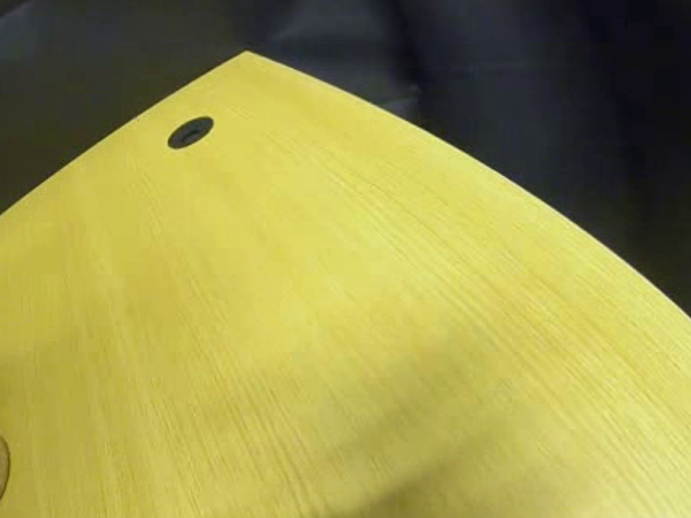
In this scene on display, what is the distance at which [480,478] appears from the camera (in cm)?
21.7

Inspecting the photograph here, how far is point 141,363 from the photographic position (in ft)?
1.084

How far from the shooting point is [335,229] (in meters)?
0.367

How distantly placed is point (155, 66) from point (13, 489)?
0.602 m

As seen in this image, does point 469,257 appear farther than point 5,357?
No

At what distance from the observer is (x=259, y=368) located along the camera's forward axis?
0.300m

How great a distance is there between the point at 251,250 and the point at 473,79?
42.3 centimetres

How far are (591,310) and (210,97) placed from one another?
52.5 cm

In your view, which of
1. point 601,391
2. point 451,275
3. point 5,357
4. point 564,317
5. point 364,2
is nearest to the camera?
point 601,391

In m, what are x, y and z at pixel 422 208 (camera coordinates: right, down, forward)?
(0.054, -0.039, 0.354)

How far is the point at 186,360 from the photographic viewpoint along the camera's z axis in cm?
32.1

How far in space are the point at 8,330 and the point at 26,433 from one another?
5.94 inches

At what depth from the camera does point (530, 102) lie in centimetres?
60.3

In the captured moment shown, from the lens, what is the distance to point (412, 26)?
62.2 centimetres

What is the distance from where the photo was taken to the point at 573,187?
0.671m

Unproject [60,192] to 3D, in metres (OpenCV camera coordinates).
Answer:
(-0.348, -0.105, 0.575)

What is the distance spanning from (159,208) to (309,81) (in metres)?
0.240

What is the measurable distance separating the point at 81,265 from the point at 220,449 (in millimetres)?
280

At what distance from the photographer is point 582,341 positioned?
0.251 meters

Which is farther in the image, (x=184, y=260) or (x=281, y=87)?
(x=281, y=87)

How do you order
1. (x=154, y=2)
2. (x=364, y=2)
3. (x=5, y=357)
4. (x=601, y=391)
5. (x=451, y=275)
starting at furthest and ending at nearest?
(x=364, y=2) > (x=154, y=2) > (x=5, y=357) > (x=451, y=275) > (x=601, y=391)

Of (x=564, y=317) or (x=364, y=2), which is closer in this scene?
(x=564, y=317)

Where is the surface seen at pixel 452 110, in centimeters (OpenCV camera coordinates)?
(16.0, -22.9, 68.6)
